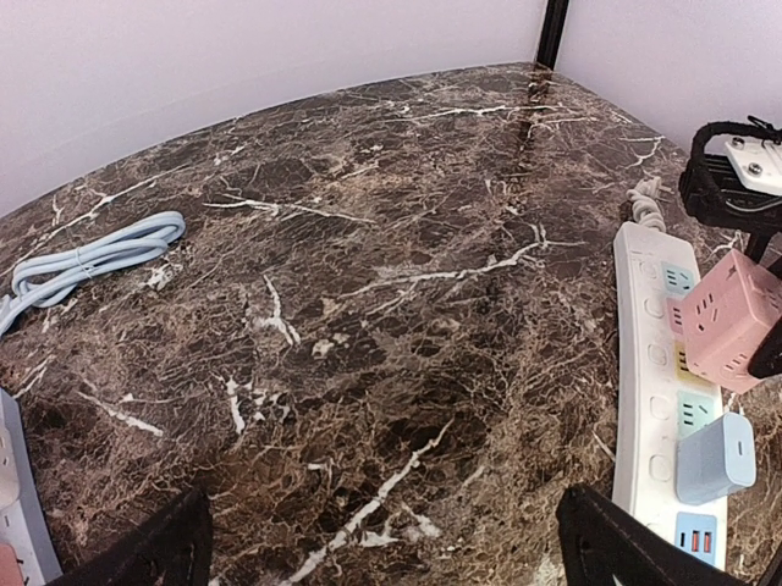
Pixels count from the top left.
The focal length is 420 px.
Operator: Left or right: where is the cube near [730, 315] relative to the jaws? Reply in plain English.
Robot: The cube near [730, 315]? right.
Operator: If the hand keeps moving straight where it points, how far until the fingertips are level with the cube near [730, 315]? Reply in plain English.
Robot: Approx. 9.7 cm.
